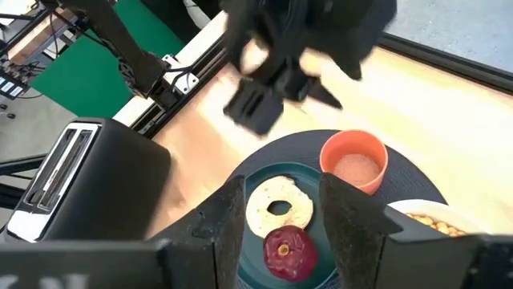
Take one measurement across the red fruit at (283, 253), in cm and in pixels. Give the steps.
Actual size ≈ 6.8 cm
Edges: (264, 253), (317, 253)
Apparent size = 317 − 264 = 53 px
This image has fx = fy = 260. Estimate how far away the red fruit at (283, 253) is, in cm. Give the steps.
Depth = focal length × actual size / apparent size = 260 × 6.8 / 53 = 33.4 cm
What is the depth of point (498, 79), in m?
0.377
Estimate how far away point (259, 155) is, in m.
0.496
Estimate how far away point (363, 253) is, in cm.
7.1
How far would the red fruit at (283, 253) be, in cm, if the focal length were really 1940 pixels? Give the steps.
Depth = focal length × actual size / apparent size = 1940 × 6.8 / 53 = 248.9 cm
